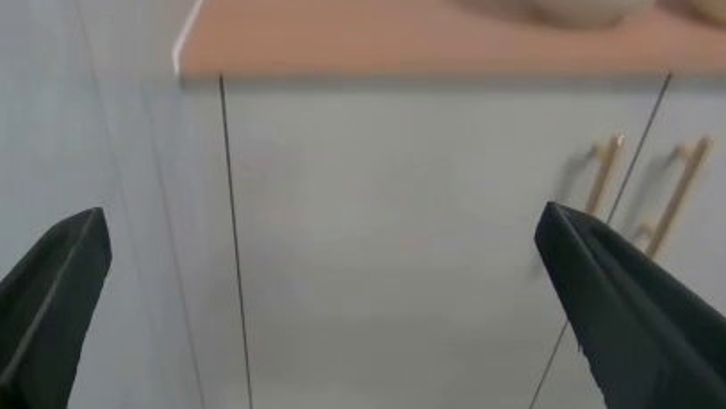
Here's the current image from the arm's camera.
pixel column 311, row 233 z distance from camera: 24 inches
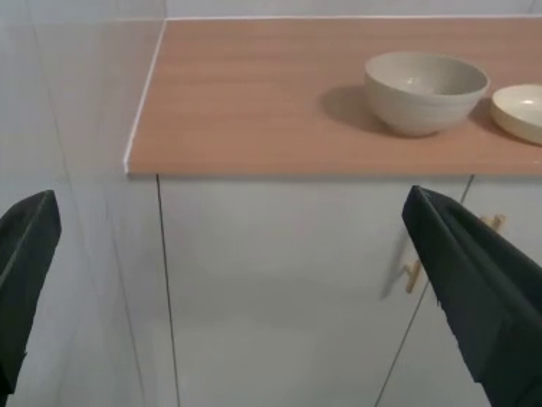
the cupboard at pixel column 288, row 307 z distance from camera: 29 inches
